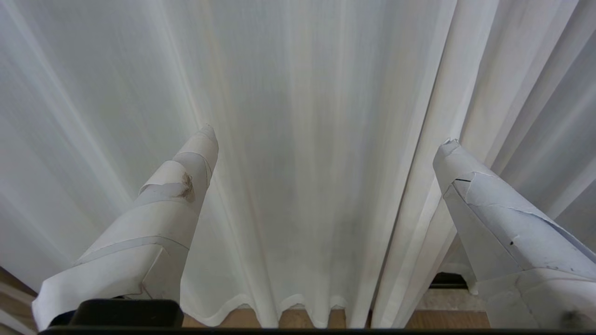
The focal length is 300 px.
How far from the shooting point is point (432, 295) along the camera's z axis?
112.2 cm

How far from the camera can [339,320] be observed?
1.044 metres

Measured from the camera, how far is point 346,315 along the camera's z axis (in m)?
1.016

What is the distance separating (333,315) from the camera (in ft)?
3.438
